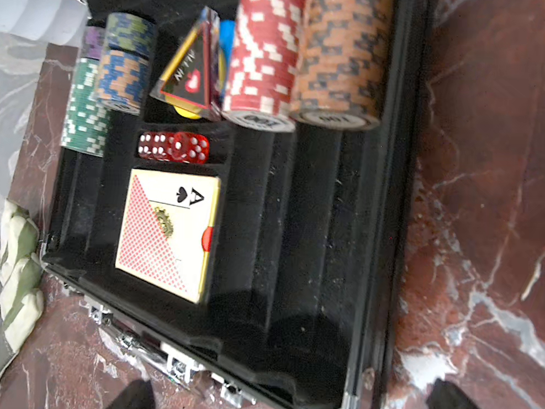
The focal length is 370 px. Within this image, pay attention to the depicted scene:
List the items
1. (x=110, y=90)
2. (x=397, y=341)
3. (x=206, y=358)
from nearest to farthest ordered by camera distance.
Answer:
(x=397, y=341)
(x=206, y=358)
(x=110, y=90)

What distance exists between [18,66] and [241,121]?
0.511 metres

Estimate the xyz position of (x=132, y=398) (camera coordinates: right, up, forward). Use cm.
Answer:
(-3.2, -4.1, 8.9)

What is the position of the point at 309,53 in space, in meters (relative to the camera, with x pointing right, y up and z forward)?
(0.015, 0.057, 0.148)

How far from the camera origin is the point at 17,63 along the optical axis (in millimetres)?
541

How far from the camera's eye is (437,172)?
0.158 m

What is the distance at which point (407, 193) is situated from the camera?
15.0 centimetres

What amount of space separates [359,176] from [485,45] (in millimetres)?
73

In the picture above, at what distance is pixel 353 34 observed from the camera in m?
0.142

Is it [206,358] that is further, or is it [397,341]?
[206,358]

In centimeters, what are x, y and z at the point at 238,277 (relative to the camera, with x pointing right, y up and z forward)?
(-1.8, -3.7, 20.7)

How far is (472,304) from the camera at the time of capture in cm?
14.5

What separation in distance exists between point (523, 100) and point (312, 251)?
4.20 inches

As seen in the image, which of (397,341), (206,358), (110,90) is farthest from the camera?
(110,90)

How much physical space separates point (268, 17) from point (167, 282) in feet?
0.483

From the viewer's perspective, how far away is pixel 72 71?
428 mm

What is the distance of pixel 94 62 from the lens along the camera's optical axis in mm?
293

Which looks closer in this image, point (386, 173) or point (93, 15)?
point (386, 173)

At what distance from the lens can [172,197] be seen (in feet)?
0.761

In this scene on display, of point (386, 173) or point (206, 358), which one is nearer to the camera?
point (386, 173)

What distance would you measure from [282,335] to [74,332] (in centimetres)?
25.4

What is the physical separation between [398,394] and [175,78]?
8.31 inches

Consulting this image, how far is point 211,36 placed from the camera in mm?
229
